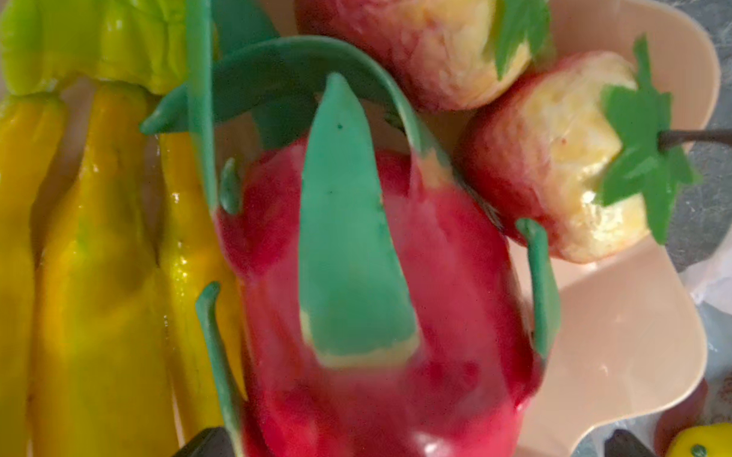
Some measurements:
Give the pixel coordinates of a peach wavy plate.
Answer: column 623, row 337
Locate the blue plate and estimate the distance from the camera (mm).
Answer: not visible
